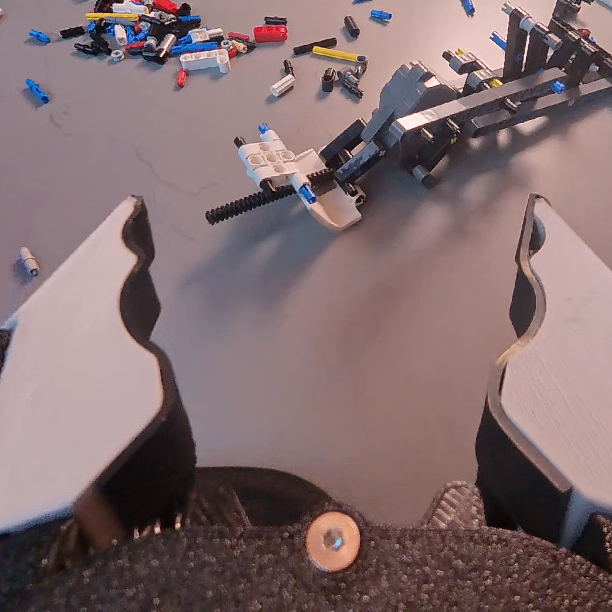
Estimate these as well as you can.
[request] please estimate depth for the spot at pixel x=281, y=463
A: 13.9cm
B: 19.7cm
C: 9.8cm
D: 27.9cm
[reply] B
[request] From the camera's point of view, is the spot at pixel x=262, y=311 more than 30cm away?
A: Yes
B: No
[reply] B
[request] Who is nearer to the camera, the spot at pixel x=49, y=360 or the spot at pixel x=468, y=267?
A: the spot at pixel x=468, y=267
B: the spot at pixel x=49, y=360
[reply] B
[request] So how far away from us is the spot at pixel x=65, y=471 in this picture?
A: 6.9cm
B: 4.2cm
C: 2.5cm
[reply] A
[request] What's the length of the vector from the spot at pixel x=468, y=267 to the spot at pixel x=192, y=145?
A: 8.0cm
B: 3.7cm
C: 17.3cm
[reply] C
